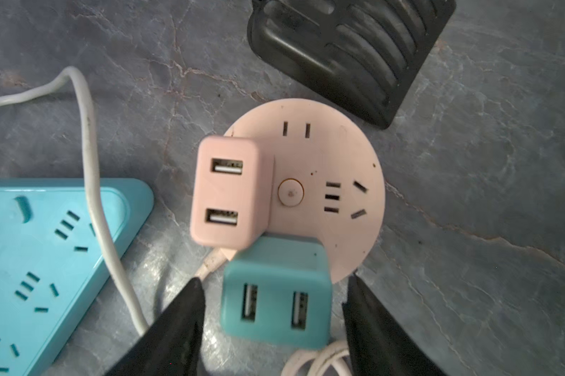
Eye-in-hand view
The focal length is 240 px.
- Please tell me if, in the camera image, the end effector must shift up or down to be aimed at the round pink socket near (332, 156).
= up
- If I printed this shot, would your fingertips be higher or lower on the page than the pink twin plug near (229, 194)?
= lower
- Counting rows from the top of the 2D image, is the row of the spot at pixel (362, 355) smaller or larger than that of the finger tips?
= larger
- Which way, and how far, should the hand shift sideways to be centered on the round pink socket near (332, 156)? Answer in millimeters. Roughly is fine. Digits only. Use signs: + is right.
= 34
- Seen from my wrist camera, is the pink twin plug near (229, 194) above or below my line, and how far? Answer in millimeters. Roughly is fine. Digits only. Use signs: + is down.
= -34
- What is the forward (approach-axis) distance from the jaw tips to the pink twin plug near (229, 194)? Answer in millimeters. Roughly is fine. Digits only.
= 17
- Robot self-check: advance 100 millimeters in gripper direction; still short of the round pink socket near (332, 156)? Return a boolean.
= false
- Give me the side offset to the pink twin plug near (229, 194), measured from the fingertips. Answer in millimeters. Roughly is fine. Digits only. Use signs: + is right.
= -17
